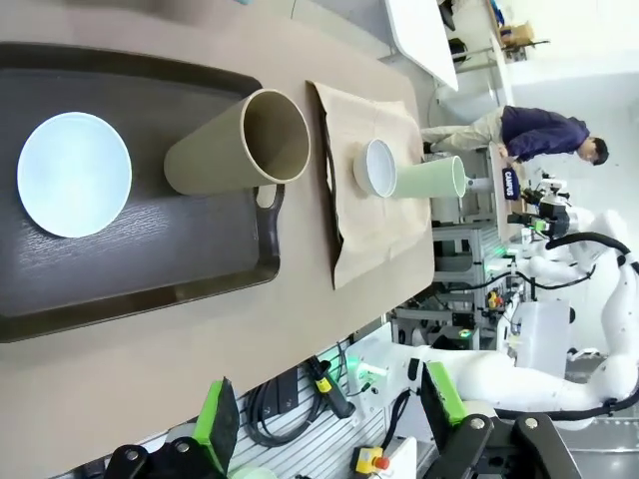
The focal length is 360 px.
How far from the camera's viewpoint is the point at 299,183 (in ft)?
2.056

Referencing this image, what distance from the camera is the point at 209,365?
46.6cm

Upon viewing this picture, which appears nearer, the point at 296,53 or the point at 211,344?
the point at 211,344

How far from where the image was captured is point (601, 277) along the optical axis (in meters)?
3.324

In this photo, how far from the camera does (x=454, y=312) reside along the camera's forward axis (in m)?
2.426

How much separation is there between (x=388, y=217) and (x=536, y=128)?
198.4cm

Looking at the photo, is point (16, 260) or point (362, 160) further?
point (362, 160)

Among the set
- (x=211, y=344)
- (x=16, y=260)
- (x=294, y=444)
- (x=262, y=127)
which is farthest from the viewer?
(x=294, y=444)

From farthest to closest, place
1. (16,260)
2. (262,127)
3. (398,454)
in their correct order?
(398,454) > (262,127) > (16,260)

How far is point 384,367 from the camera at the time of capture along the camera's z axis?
91.1cm

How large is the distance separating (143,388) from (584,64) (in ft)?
14.998

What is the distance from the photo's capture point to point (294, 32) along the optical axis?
61.9 centimetres

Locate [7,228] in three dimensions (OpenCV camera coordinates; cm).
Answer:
(-29.5, -1.8, 25.7)

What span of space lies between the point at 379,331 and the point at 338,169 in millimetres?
532

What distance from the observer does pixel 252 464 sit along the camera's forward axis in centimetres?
71.8

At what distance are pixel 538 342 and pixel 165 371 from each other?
95.49 inches

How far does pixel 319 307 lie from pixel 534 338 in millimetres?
2106

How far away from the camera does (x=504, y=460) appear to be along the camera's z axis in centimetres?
8.4

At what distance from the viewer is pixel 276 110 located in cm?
34.7

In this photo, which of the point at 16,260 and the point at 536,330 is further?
the point at 536,330

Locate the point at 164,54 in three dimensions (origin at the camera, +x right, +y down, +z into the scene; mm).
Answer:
(-197, -253, 400)

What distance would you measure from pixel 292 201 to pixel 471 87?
12.354 ft

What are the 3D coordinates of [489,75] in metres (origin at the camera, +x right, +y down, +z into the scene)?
(1.915, -1.881, 3.345)
